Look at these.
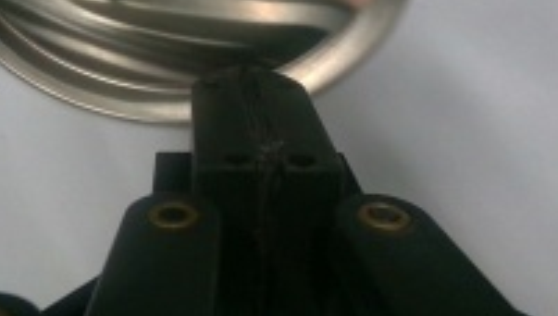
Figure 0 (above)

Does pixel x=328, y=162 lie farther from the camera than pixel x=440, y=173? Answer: No
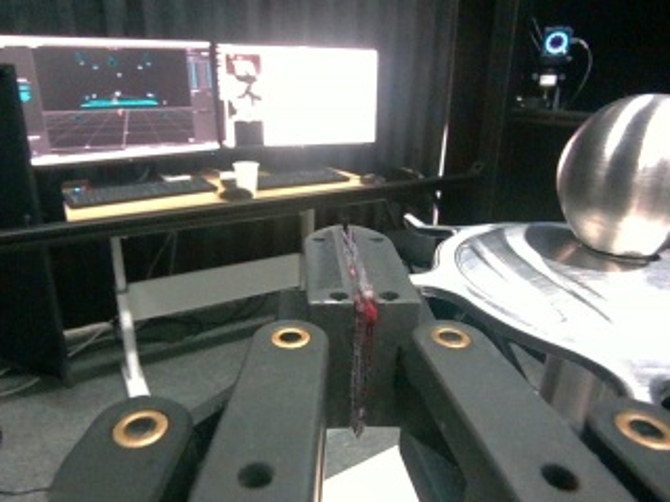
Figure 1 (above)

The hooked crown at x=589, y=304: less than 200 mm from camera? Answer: Yes
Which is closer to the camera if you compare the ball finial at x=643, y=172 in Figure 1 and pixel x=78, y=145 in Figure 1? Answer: The ball finial at x=643, y=172 in Figure 1
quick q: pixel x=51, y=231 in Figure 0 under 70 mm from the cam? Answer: No
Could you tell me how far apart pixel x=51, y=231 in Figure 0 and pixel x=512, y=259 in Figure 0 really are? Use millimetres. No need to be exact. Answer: ~118 mm
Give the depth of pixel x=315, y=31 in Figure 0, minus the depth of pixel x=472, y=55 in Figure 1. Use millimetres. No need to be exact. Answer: -1274 mm
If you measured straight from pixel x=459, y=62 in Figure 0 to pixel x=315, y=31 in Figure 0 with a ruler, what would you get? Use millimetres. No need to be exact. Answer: ~45 mm
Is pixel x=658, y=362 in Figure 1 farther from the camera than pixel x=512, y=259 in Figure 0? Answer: No
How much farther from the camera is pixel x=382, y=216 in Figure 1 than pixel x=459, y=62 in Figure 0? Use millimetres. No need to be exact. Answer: 2327 mm
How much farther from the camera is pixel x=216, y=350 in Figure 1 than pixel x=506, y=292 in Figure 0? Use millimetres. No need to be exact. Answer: 1750 mm
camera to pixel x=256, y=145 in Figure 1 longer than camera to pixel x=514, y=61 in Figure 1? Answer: Yes
